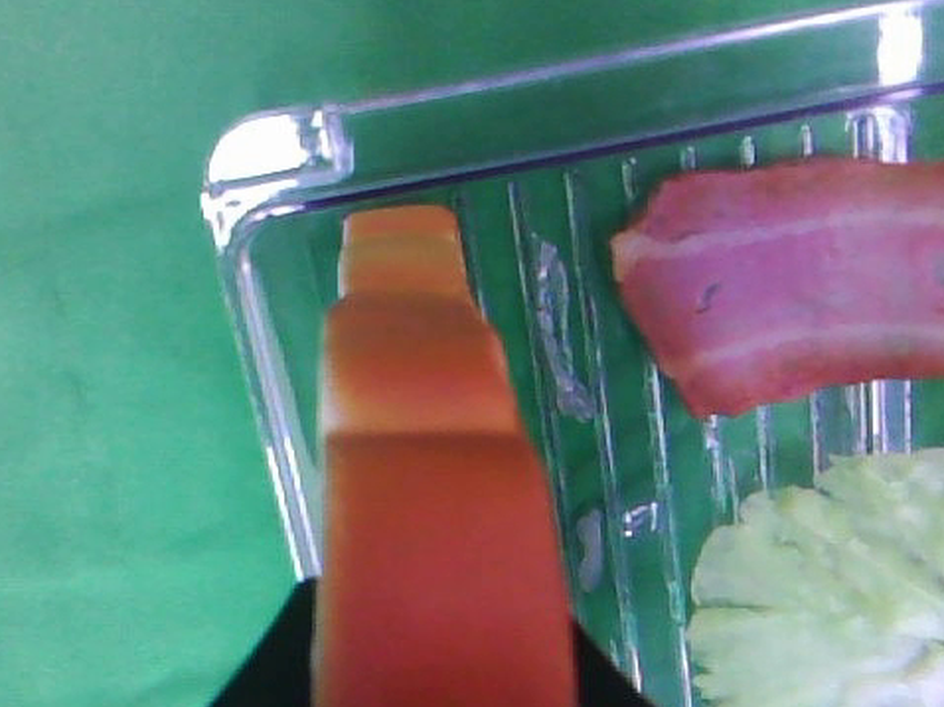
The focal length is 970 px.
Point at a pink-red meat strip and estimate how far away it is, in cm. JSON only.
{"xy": [781, 281], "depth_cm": 19.1}
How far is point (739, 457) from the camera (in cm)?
20.7
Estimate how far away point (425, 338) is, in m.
0.100
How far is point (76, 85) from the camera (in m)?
0.180
